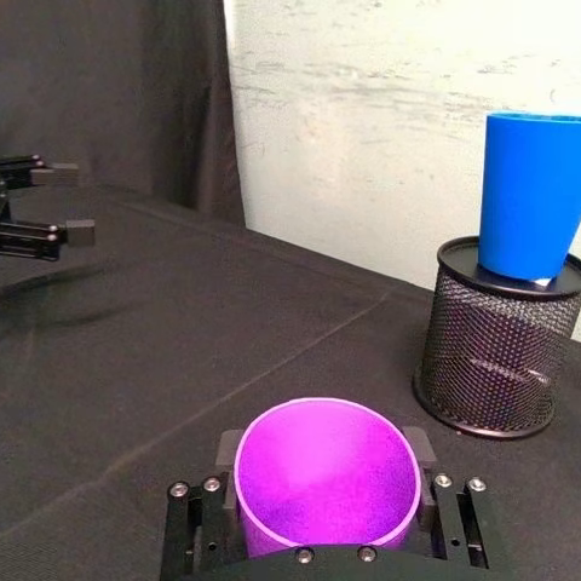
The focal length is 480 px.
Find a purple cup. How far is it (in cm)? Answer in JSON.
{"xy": [328, 475], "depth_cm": 16.8}
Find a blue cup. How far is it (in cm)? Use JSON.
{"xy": [546, 160], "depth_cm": 22.5}
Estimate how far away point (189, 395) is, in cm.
31.3
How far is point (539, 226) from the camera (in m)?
0.24
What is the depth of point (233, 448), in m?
0.15
